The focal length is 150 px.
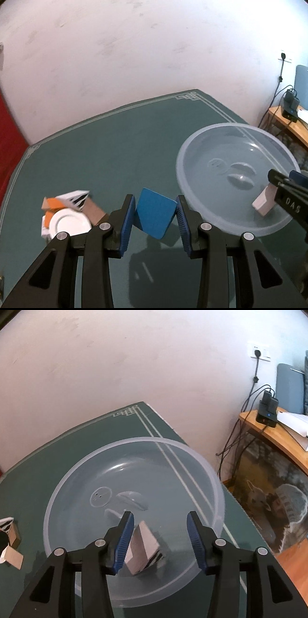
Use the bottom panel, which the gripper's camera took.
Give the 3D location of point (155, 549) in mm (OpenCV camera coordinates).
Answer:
(0, 64, 97)

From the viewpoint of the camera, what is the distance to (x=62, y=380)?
373 mm

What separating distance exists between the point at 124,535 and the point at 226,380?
2.199 feet

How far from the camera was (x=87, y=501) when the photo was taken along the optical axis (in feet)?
0.647

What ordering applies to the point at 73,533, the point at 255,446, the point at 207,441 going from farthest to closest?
1. the point at 207,441
2. the point at 255,446
3. the point at 73,533

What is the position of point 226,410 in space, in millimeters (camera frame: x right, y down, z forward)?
(327, -252, 588)

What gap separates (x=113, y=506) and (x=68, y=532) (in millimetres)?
77

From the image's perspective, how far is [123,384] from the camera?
0.447 m

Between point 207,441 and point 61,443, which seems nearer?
point 61,443

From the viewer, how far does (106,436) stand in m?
0.346

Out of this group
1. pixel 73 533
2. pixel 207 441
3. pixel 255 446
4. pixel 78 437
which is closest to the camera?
pixel 73 533

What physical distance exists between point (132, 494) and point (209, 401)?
54.1 centimetres

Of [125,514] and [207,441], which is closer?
[125,514]

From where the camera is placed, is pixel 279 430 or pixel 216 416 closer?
pixel 279 430

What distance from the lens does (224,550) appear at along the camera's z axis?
60mm

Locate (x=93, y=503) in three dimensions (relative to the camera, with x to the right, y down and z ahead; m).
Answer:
(-0.088, 0.055, 0.194)

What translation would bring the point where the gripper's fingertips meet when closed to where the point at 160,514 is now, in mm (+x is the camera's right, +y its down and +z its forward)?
(-1, 12, 39)

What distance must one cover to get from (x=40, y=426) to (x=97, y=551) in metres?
0.593

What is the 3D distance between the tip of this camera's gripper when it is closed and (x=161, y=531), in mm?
35

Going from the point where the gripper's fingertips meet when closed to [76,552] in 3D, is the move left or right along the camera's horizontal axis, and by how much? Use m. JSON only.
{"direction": "left", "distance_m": 0.055}

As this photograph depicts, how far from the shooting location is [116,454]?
0.236 meters

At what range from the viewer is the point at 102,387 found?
43.5 centimetres

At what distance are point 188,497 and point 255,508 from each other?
0.717m

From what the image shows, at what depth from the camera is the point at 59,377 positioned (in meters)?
0.363

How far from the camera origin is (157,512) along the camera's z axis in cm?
16.7

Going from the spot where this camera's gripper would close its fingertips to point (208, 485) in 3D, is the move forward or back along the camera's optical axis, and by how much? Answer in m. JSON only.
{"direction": "forward", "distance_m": 0.027}

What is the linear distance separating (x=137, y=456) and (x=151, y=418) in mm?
167
